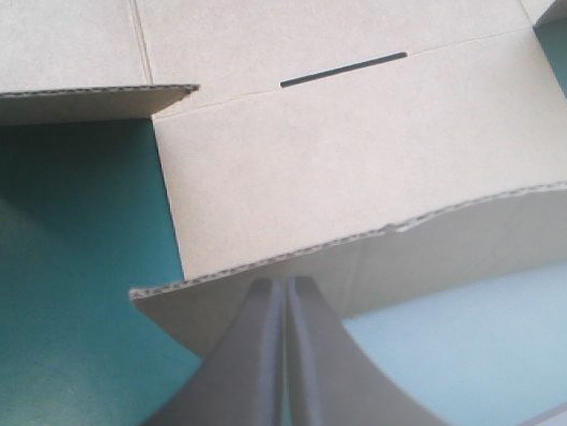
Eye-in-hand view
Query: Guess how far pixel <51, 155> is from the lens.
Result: 23.4 centimeters
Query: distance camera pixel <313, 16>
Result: 25.1 centimeters
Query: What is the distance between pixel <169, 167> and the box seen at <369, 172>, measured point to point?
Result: 8.8 centimeters
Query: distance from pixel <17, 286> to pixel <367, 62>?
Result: 18.0 centimeters
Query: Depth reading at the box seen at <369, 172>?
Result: 23.1 centimeters
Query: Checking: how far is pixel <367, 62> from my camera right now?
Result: 24.5 centimeters
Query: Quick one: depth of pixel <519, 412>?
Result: 20.7 centimeters
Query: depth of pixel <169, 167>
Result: 23.2 centimeters
